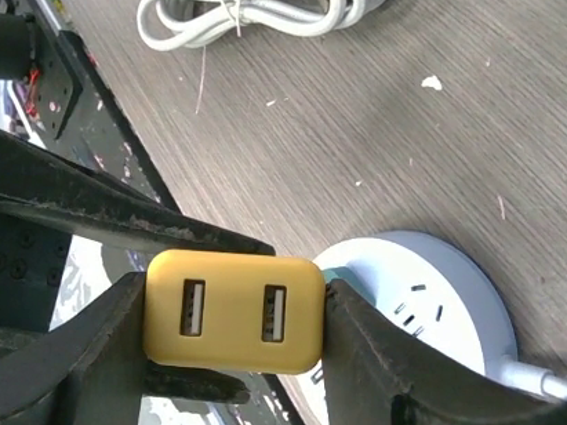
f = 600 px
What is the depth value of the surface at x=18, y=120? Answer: About 61.3 centimeters.
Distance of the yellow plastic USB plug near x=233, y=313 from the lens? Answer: About 12.8 centimeters.
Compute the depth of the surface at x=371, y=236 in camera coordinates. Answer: About 28.7 centimeters.
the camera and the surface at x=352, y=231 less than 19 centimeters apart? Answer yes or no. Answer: No.
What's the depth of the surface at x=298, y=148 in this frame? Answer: About 33.9 centimeters.
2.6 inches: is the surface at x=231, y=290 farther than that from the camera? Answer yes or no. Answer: Yes.
